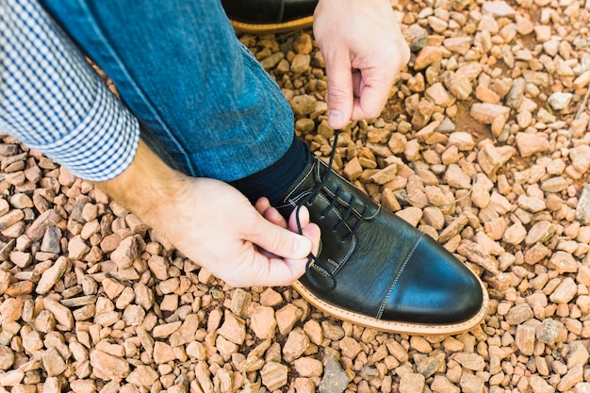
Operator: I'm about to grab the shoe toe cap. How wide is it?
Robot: Around 0.094 m across.
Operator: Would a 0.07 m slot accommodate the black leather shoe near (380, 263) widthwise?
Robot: nope
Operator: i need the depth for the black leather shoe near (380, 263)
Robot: Maybe 0.909 m.
